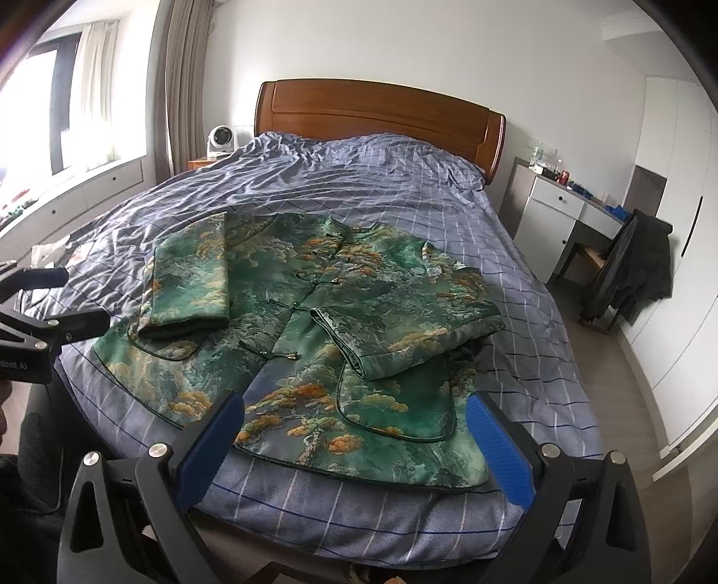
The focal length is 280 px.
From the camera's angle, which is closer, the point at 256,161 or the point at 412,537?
the point at 412,537

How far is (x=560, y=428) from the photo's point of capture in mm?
288

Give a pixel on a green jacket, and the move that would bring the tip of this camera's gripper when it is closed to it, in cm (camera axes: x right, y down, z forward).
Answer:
(323, 323), offset (-4.3, -2.0, 23.5)

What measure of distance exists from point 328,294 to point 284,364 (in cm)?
15.8

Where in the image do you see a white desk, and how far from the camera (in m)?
(556, 211), 1.315 m

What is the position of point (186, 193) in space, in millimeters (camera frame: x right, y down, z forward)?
(-634, -442, 822)

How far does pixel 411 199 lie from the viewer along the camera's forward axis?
100.6 centimetres

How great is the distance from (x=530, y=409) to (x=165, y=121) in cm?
272.3

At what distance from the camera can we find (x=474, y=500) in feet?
0.757

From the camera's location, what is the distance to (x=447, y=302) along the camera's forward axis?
1.310ft

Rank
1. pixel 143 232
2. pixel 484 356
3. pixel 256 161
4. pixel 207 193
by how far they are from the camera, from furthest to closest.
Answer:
pixel 256 161
pixel 207 193
pixel 143 232
pixel 484 356

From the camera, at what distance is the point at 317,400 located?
0.277 meters

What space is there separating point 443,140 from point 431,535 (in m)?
1.977

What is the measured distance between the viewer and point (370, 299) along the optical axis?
42.7cm

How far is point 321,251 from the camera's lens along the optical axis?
22.36 inches

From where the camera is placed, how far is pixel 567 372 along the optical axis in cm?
38.0

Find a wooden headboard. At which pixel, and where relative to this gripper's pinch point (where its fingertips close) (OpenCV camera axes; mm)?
(381, 112), offset (180, -1378, 1372)

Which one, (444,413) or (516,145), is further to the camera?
(516,145)

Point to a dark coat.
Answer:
(637, 269)

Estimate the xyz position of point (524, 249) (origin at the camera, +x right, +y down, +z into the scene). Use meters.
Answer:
(1.120, -0.404, 1.539)

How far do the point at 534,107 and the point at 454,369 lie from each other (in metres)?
2.152
